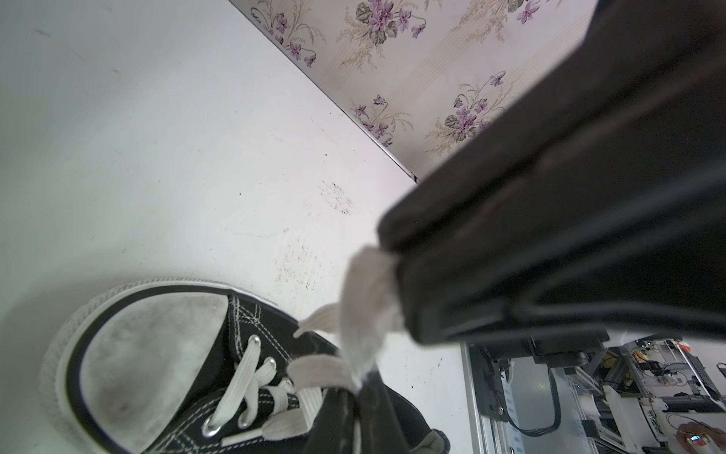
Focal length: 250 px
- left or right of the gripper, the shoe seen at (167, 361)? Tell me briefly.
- Looks like left.
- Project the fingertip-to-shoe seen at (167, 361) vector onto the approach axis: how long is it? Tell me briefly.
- 1.4 cm forward.
